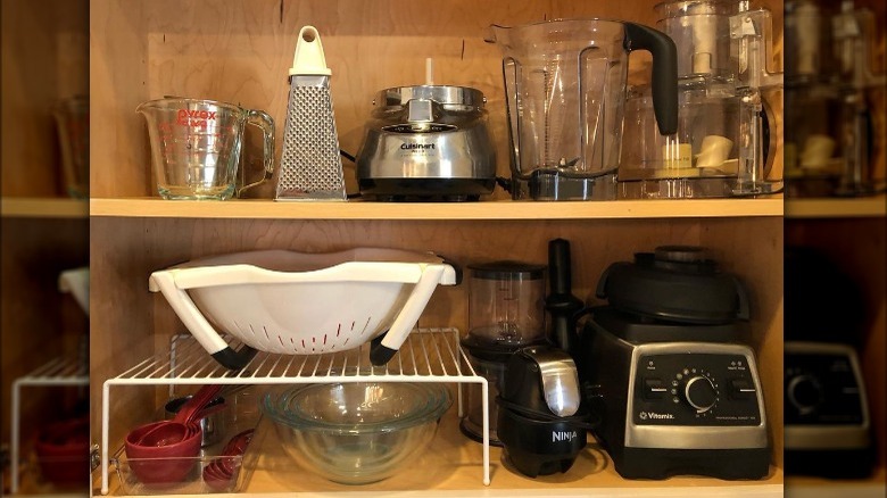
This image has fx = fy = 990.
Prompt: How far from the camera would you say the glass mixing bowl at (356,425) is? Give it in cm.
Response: 121 cm

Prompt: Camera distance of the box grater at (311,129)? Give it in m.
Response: 1.24 m

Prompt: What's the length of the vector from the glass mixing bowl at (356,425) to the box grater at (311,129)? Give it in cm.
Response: 38 cm

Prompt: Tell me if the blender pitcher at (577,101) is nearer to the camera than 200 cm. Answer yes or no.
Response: yes

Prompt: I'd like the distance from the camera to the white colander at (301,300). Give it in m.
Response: 1.18 m

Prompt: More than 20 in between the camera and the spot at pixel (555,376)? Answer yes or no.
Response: yes

